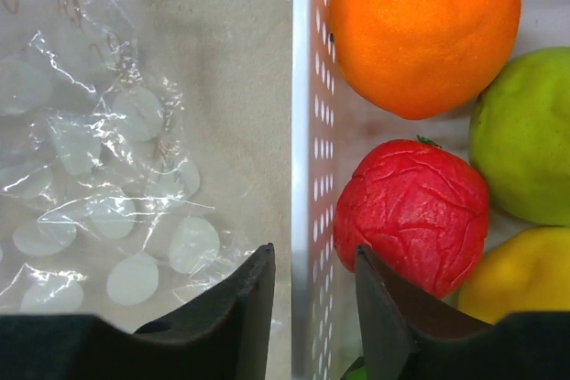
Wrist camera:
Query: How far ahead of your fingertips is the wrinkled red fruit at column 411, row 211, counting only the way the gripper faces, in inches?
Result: 0.5 in.
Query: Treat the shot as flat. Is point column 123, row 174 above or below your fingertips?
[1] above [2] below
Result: 1
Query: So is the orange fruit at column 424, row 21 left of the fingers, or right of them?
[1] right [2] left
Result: 1
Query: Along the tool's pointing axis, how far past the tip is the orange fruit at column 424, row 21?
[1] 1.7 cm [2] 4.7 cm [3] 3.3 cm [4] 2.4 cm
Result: 2
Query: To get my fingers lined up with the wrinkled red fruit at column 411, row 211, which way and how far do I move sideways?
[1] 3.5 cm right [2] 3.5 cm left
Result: 1
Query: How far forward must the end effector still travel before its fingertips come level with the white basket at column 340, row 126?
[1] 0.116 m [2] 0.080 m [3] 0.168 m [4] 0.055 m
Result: 2
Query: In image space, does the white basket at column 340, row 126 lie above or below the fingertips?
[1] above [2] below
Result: 1
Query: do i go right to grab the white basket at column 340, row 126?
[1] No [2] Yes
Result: 2
